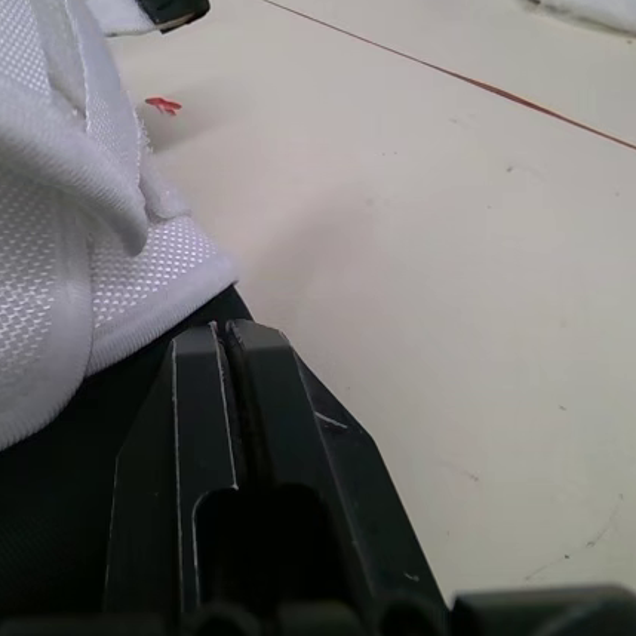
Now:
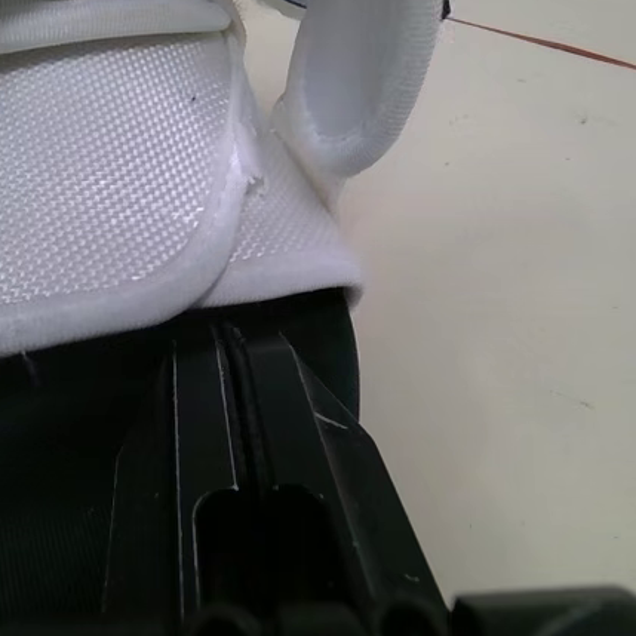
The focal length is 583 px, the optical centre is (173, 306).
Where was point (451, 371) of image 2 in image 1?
hidden
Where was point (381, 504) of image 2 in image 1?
on the gripper
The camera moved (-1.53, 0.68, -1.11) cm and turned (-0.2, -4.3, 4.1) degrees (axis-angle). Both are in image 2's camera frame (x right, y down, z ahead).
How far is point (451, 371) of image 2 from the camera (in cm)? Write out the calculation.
Match in image 1: hidden, so can't triangulate
Estimated depth ≈ 12.6 cm
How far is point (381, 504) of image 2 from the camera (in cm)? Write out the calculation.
Match in image 1: it moves with the camera, so can't triangulate
Estimated depth ≈ 6.1 cm
